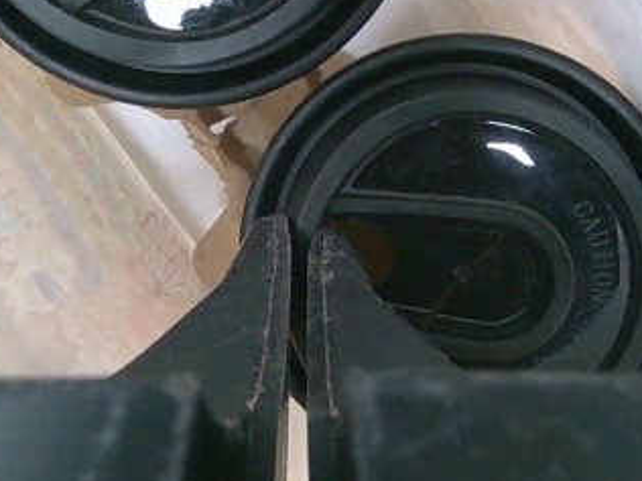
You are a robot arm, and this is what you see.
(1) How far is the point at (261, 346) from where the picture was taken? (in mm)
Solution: About 90 mm.
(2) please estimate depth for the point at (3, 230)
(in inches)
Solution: About 7.6 in.
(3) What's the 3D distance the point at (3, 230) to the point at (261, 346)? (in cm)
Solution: About 12.6 cm.
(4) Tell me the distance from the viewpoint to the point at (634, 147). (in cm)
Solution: About 14.5 cm.
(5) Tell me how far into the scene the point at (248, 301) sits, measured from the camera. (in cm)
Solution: About 10.4 cm.
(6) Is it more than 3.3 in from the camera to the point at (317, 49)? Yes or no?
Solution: Yes.
